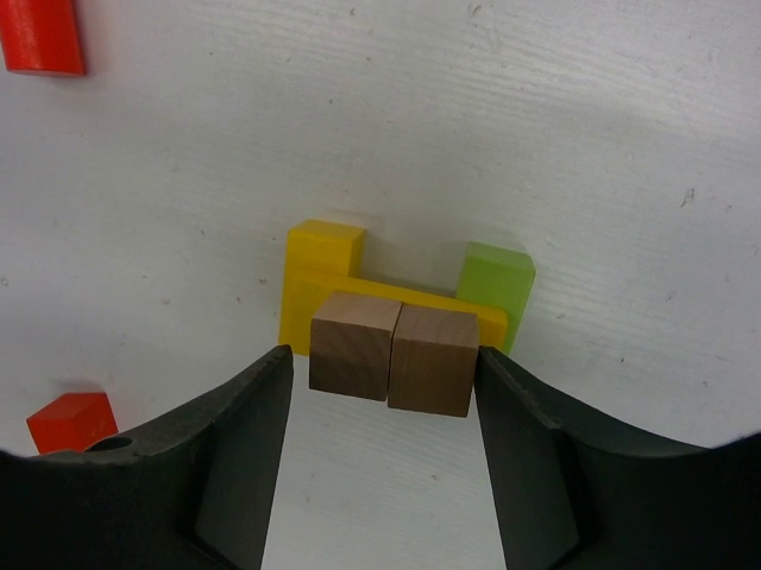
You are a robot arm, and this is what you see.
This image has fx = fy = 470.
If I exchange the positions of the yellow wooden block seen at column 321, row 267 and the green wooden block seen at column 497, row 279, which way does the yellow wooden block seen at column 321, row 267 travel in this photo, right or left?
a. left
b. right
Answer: b
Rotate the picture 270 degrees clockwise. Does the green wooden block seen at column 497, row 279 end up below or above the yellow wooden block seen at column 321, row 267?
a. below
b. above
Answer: b
